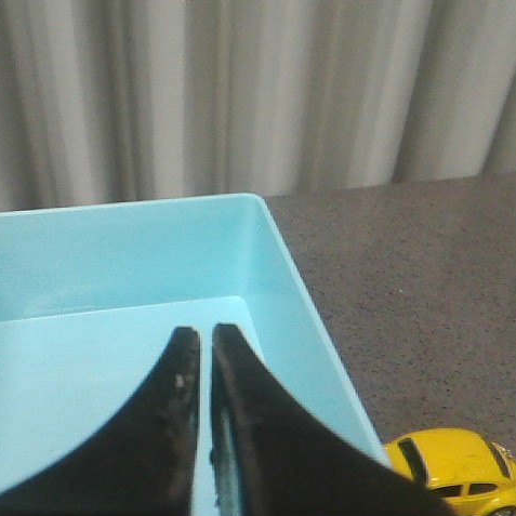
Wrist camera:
Query: If the end effector should aim straight at the yellow beetle at (458, 472), what in-plane move is needed?
1) right 14.4 cm; down 15.5 cm 2) left 14.4 cm; down 15.5 cm 3) right 14.4 cm; up 15.5 cm 4) left 14.4 cm; up 15.5 cm
Result: 1
Query: What is the remaining forward travel for the fingers to reach the yellow beetle at (458, 472)?
1) 13.6 cm 2) 25.1 cm
Result: 1
